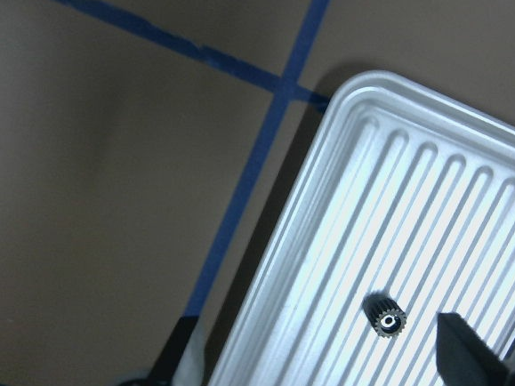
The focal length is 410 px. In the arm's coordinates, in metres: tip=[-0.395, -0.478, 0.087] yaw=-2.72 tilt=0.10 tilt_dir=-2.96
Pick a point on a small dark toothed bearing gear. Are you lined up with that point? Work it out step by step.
Small dark toothed bearing gear: pixel (388, 319)
Where the gripper would land: (290, 250)
Error right in the image ≈ 0.061 m
Error up in the image ≈ -0.048 m
Image right, in the arm's axes = (cos(yaw), sin(yaw)) = (cos(-2.72), sin(-2.72)) = (-0.912, -0.409)
Image up, in the arm's axes = (-sin(yaw), cos(yaw)) = (0.409, -0.912)
Move = error right × image right + error up × image up = 0.061 × (-0.912, -0.409) + (-0.048) × (0.409, -0.912) = (-0.075, 0.019) m
Goal = tip + move = (-0.395, -0.478) + (-0.075, 0.019) = (-0.470, -0.459) m
Length of the move = √((-0.075)² + 0.019²) = 0.077 m
Lined up (within 0.02 m)? 0.077 ≥ 0.02, so no
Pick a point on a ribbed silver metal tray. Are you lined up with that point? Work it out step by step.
Ribbed silver metal tray: pixel (423, 202)
Where the gripper would land: (290, 250)
Error right in the image ≈ 0.083 m
Error up in the image ≈ 0.027 m
Image right, in the arm's axes = (cos(yaw), sin(yaw)) = (cos(-2.72), sin(-2.72)) = (-0.912, -0.409)
Image up, in the arm's axes = (-sin(yaw), cos(yaw)) = (0.409, -0.912)
Move = error right × image right + error up × image up = 0.083 × (-0.912, -0.409) + 0.027 × (0.409, -0.912) = (-0.065, -0.059) m
Goal = tip + move = (-0.395, -0.478) + (-0.065, -0.059) = (-0.460, -0.537) m
Length of the move = √((-0.065)² + (-0.059)²) = 0.088 m
Lined up (within 0.02 m)? 0.088 ≥ 0.02, so no
